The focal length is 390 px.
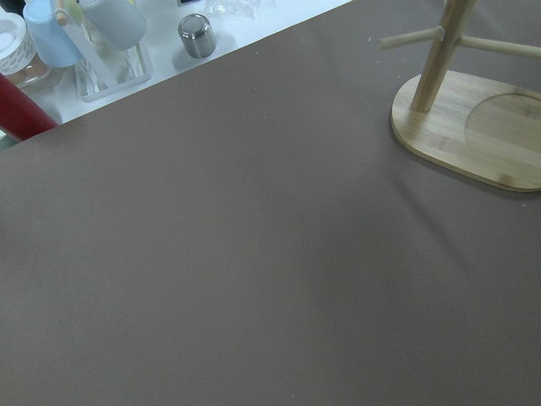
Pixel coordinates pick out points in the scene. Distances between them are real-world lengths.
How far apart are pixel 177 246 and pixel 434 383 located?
0.32 m

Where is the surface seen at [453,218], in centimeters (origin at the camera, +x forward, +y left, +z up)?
(44.8, -20.8, -1.5)

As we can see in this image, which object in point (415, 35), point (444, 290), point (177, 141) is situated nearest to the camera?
point (415, 35)

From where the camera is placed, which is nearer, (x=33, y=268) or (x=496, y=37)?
(x=33, y=268)

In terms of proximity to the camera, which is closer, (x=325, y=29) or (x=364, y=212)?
(x=364, y=212)

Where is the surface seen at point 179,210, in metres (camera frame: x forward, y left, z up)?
(0.495, 0.115, -0.006)

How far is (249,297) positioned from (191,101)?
11.33 inches

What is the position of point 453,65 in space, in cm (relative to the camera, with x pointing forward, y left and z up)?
(52.1, -24.2, 18.6)

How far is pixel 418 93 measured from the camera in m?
0.47

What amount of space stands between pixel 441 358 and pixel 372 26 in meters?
0.44

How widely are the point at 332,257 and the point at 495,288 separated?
0.17 meters

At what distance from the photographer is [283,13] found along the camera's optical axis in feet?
2.39

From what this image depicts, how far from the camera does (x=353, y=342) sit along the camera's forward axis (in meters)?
0.41

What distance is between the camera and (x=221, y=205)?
490 millimetres

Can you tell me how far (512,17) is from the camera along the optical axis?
0.54 metres

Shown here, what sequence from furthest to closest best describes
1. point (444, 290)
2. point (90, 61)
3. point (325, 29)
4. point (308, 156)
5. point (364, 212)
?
point (90, 61), point (325, 29), point (308, 156), point (364, 212), point (444, 290)

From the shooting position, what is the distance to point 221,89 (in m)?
0.56

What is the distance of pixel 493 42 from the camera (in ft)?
1.19

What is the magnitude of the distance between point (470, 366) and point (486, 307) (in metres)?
0.06

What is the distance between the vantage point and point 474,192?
0.46 m

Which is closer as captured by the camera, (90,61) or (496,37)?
(496,37)

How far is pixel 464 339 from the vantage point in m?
0.40

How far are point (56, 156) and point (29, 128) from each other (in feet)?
0.31
